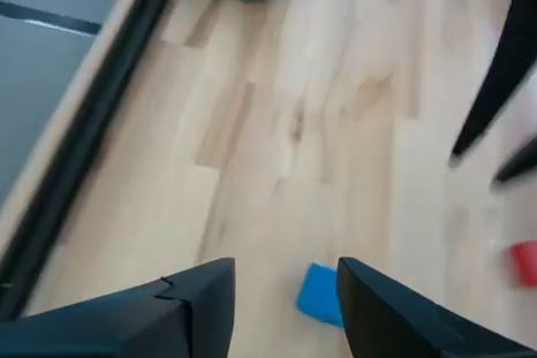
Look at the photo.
I can touch the small blue block with my fingertips by moving 3.4 cm to the right, 8.9 cm down and 11.6 cm forward.
